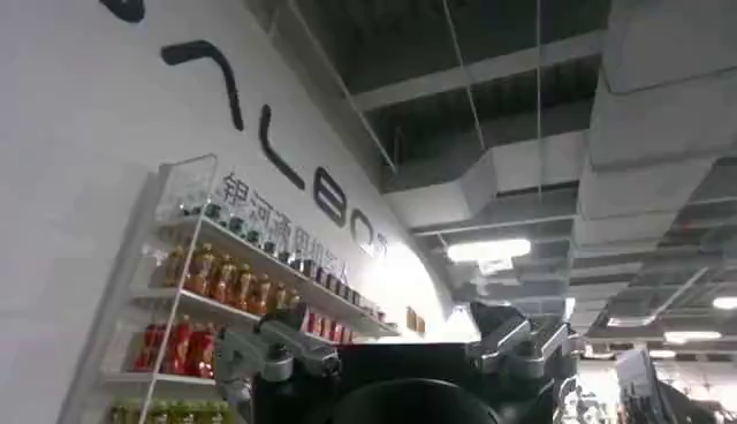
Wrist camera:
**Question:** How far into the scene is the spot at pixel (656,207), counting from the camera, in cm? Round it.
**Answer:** 279 cm

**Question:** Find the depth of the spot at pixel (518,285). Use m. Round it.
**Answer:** 4.21 m

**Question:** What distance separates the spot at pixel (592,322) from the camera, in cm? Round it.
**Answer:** 454 cm

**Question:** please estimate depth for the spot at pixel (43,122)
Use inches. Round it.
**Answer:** 39 in

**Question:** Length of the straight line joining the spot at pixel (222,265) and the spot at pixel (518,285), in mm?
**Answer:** 3644 mm

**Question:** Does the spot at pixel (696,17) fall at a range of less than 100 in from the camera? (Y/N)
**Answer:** Y

